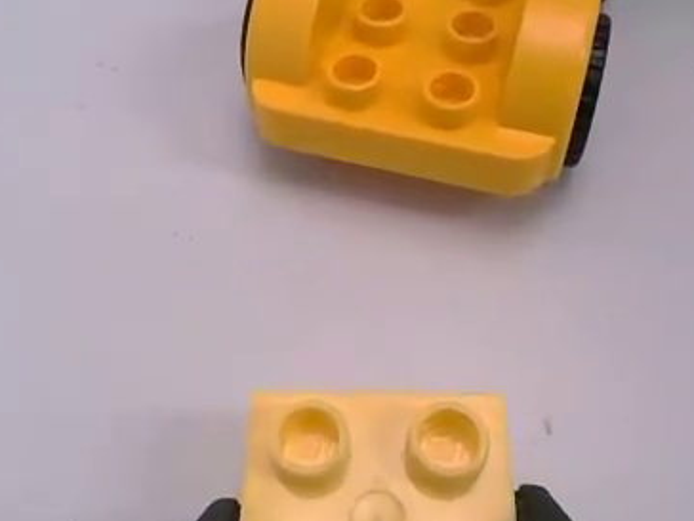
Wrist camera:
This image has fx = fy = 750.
Prompt: Range to the spot at pixel (x=681, y=455)?
(A) 15cm (B) 11cm
Response: B

Prompt: So how far away from us is the spot at pixel (x=433, y=88) in this picture?
(A) 12cm (B) 19cm (C) 31cm
Response: A

Prompt: What is the distance between the camera and the spot at pixel (x=380, y=271)?
(A) 13cm (B) 6cm (C) 3cm (D) 2cm
Response: A

Prompt: What's the distance to the spot at pixel (x=283, y=252) from the camera position?
(A) 13cm (B) 9cm
Response: A

Prompt: Work out how far the spot at pixel (x=370, y=136) is from the camera's viewpoint.
(A) 18cm (B) 12cm (C) 26cm (D) 8cm
Response: B

